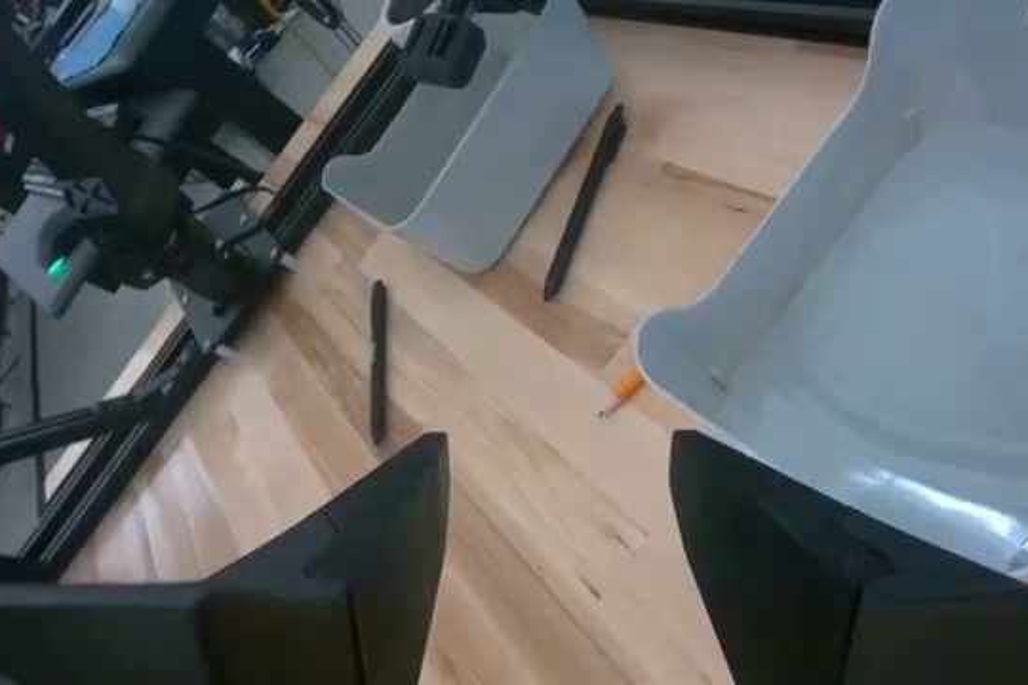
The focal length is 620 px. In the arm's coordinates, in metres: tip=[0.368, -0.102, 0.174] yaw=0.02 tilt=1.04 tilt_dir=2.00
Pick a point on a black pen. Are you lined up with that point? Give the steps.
Black pen: pixel (615, 126)
Spot straight below the gripper: (795, 600)
Error right in the picture ≈ -0.041 m
Error up in the picture ≈ 0.294 m
Picture right, in the arm's axes = (cos(yaw), sin(yaw)) = (cos(0.02), sin(0.02)) = (1.000, 0.020)
Picture up, in the arm's axes = (-sin(yaw), cos(yaw)) = (-0.020, 1.000)
Move = error right · picture right + error up · picture up = -0.041 · (1.000, 0.020) + 0.294 · (-0.020, 1.000) = (-0.047, 0.293) m
Target = tip + move = (0.368, -0.102) + (-0.047, 0.293) = (0.321, 0.191) m
Length of the move = √((-0.047)² + 0.293²) = 0.297 m
Lined up (within 0.02 m)? 0.297 ≥ 0.02, so no
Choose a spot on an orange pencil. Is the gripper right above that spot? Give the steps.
Orange pencil: pixel (627, 387)
Spot straight below the gripper: (795, 600)
Error right in the picture ≈ -0.058 m
Error up in the picture ≈ 0.110 m
Picture right, in the arm's axes = (cos(yaw), sin(yaw)) = (cos(0.02), sin(0.02)) = (1.000, 0.020)
Picture up, in the arm's axes = (-sin(yaw), cos(yaw)) = (-0.020, 1.000)
Move = error right · picture right + error up · picture up = -0.058 · (1.000, 0.020) + 0.110 · (-0.020, 1.000) = (-0.060, 0.109) m
Target = tip + move = (0.368, -0.102) + (-0.060, 0.109) = (0.308, 0.007) m
Length of the move = √((-0.060)² + 0.109²) = 0.124 m
Lined up (within 0.02 m)? 0.124 ≥ 0.02, so no
